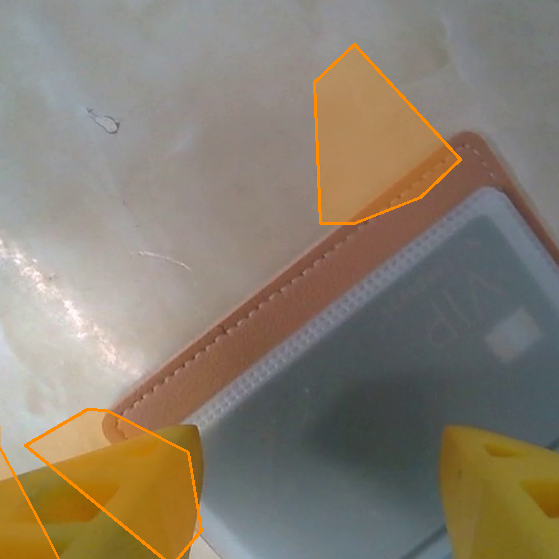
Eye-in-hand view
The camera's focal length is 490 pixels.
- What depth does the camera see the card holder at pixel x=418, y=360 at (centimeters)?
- 10.5 cm
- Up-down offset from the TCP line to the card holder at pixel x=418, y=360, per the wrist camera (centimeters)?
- up by 0.8 cm
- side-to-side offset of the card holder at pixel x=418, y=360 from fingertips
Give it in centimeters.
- right by 2.1 cm
